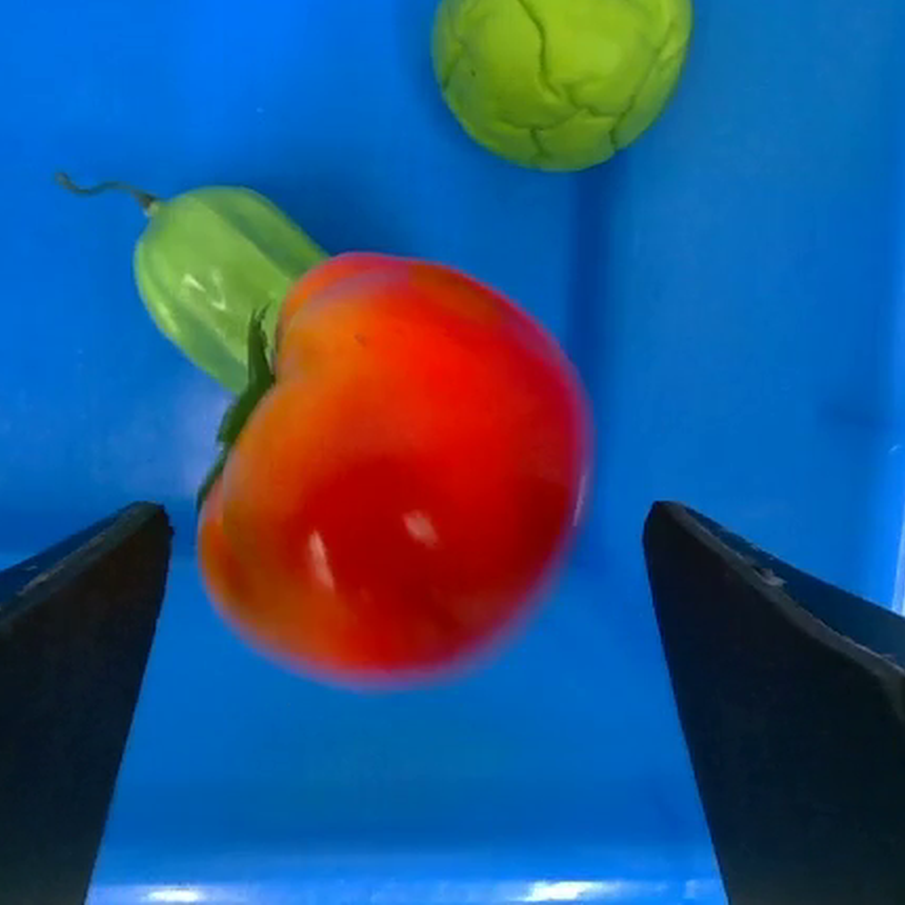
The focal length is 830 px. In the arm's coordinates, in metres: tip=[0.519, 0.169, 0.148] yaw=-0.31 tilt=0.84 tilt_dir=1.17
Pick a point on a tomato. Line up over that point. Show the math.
Tomato: pixel (390, 510)
Going straight down, the gripper lands at: (404, 518)
Gap right in the image ≈ -0.003 m
Gap up in the image ≈ 0.001 m
Image right, in the arm's axes = (cos(yaw), sin(yaw)) = (cos(-0.31), sin(-0.31)) = (0.952, -0.305)
Image up, in the arm's axes = (-sin(yaw), cos(yaw)) = (0.305, 0.952)
Move = gap right × image right + gap up × image up = -0.003 × (0.952, -0.305) + 0.001 × (0.305, 0.952) = (-0.003, 0.002) m
Goal = tip + move = (0.519, 0.169) + (-0.003, 0.002) = (0.516, 0.171) m
Length of the move = √((-0.003)² + 0.002²) = 0.004 m
Already lined up (within 0.02 m)? 0.004 < 0.02, so yes
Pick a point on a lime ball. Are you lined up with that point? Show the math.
Lime ball: pixel (562, 22)
Going straight down, the gripper lands at: (404, 518)
Gap right in the image ≈ 0.041 m
Gap up in the image ≈ 0.109 m
Image right, in the arm's axes = (cos(yaw), sin(yaw)) = (cos(-0.31), sin(-0.31)) = (0.952, -0.305)
Image up, in the arm's axes = (-sin(yaw), cos(yaw)) = (0.305, 0.952)
Move = gap right × image right + gap up × image up = 0.041 × (0.952, -0.305) + 0.109 × (0.305, 0.952) = (0.072, 0.091) m
Goal = tip + move = (0.519, 0.169) + (0.072, 0.091) = (0.591, 0.260) m
Length of the move = √(0.072² + 0.091²) = 0.116 m
Lined up (within 0.02 m)? 0.116 ≥ 0.02, so no
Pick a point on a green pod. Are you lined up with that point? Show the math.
Green pod: pixel (222, 253)
Going straight down, the gripper lands at: (404, 518)
Gap right in the image ≈ -0.041 m
Gap up in the image ≈ 0.056 m
Image right, in the arm's axes = (cos(yaw), sin(yaw)) = (cos(-0.31), sin(-0.31)) = (0.952, -0.305)
Image up, in the arm's axes = (-sin(yaw), cos(yaw)) = (0.305, 0.952)
Move = gap right × image right + gap up × image up = -0.041 × (0.952, -0.305) + 0.056 × (0.305, 0.952) = (-0.022, 0.066) m
Goal = tip + move = (0.519, 0.169) + (-0.022, 0.066) = (0.497, 0.235) m
Length of the move = √((-0.022)² + 0.066²) = 0.070 m
Lined up (within 0.02 m)? 0.070 ≥ 0.02, so no
